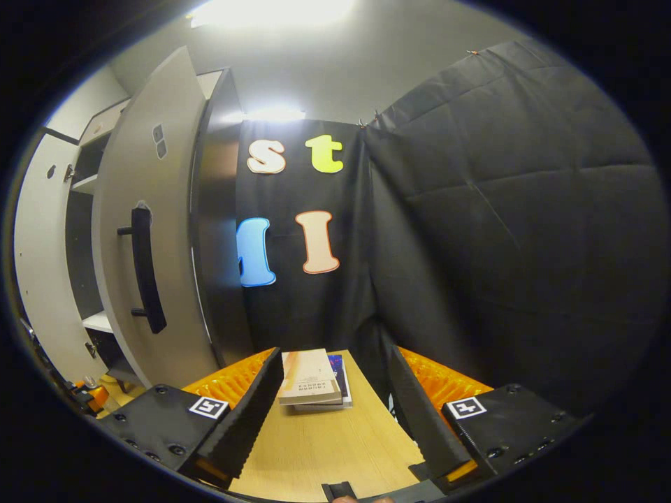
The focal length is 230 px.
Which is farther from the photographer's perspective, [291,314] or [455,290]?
[291,314]

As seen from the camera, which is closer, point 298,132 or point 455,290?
point 455,290

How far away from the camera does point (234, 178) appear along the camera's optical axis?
0.646 metres

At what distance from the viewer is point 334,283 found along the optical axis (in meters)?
1.060

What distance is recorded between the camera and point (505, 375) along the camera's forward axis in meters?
0.418

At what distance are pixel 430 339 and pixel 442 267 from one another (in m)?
0.319

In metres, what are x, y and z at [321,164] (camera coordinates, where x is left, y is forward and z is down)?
(0.075, 1.086, -0.517)

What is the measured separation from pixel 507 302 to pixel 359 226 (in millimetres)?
800

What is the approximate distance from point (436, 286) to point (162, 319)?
79.9 centimetres

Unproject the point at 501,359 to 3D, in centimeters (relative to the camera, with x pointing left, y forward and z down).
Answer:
(-49.1, 44.8, 35.8)

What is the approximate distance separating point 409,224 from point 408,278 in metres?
0.248

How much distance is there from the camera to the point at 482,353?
1.713 ft

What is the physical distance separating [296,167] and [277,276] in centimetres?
61.4

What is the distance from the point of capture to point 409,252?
34.58 inches

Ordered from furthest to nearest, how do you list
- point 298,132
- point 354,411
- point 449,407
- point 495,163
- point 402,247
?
1. point 298,132
2. point 402,247
3. point 354,411
4. point 495,163
5. point 449,407

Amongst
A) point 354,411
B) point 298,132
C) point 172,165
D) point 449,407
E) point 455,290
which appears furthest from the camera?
point 298,132

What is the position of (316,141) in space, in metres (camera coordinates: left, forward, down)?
(0.106, 1.090, -0.688)

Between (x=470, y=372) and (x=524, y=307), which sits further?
(x=470, y=372)

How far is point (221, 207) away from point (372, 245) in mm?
730

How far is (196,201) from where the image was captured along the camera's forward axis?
1.181ft

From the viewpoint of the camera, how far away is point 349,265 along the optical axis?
109.1 cm

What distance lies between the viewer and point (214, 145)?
16.24 inches

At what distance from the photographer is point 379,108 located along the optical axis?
1060mm
